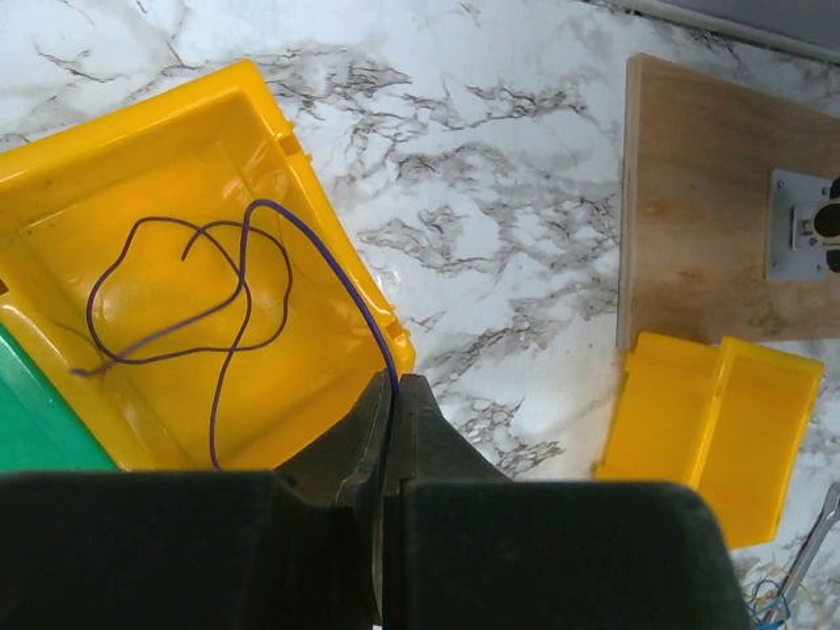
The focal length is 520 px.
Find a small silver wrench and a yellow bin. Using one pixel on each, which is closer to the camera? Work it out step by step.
Small silver wrench: pixel (803, 565), depth ≈ 54.8 cm
Yellow bin: pixel (710, 419), depth ≈ 32.3 cm
Compare the depths: 32.3 < 54.8
Closer: yellow bin
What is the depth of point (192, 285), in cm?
25.6
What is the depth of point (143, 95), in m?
0.247
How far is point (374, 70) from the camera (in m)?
0.299
